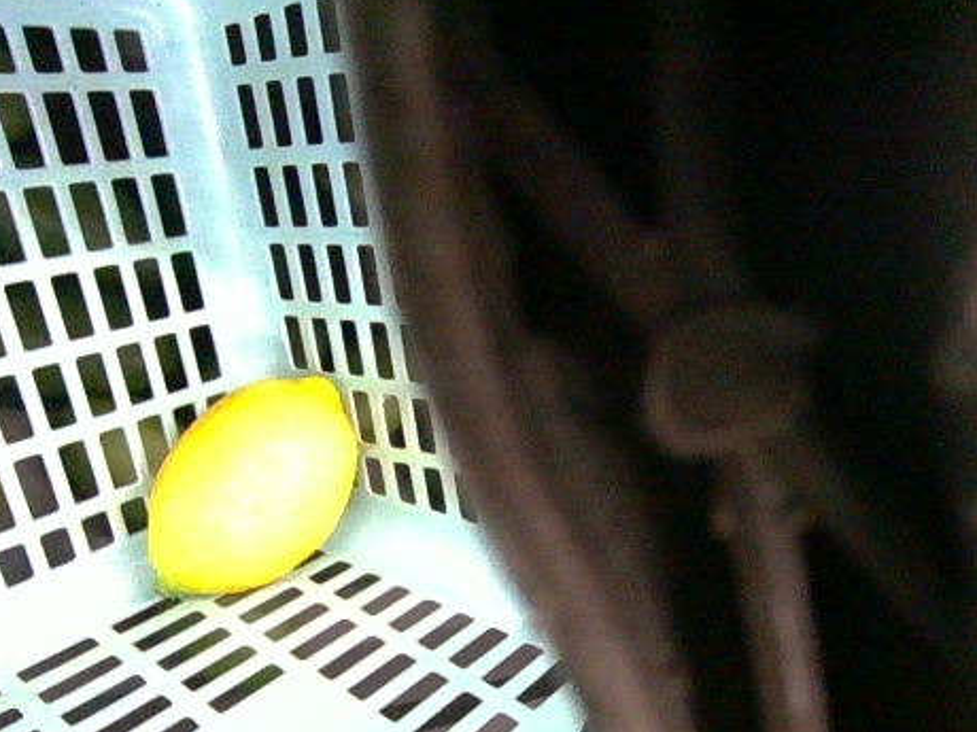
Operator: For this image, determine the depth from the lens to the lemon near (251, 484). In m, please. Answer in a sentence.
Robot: The camera sees the lemon near (251, 484) at a depth of 0.302 metres.
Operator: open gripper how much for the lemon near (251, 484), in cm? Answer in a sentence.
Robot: The real width of the lemon near (251, 484) is roughly 7.3 centimetres.
